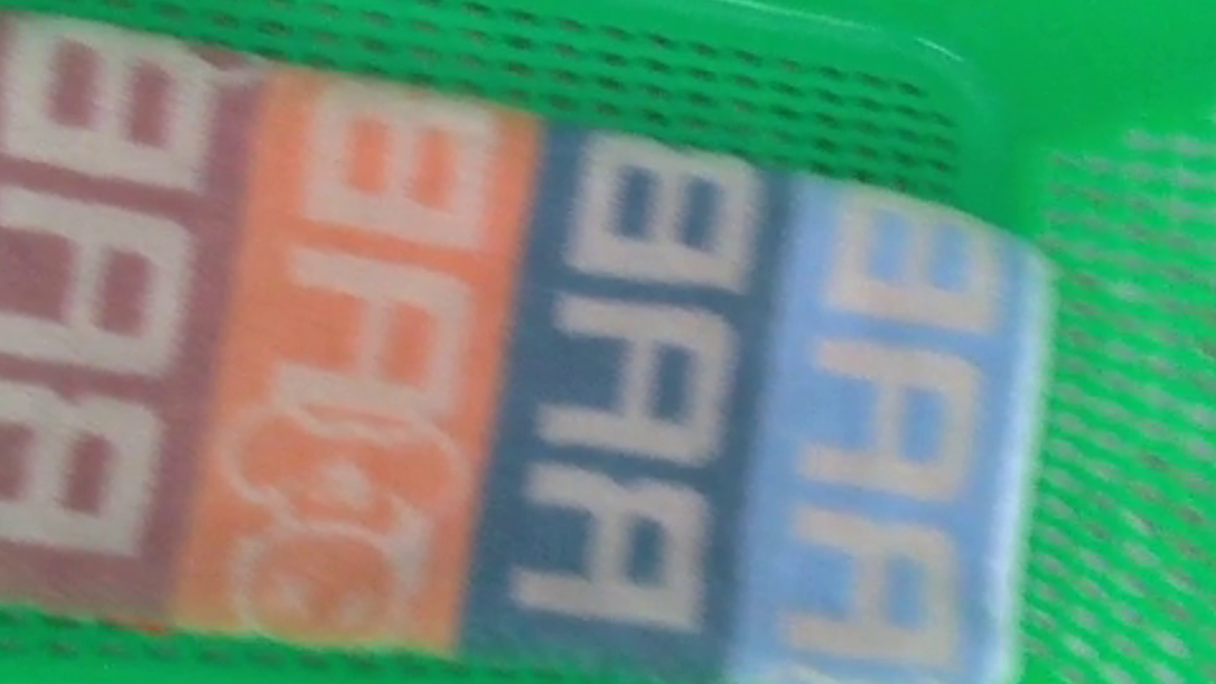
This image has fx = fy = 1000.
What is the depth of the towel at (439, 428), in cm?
22.6
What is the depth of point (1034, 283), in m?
0.24
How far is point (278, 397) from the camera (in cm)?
22.2
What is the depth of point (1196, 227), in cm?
22.0
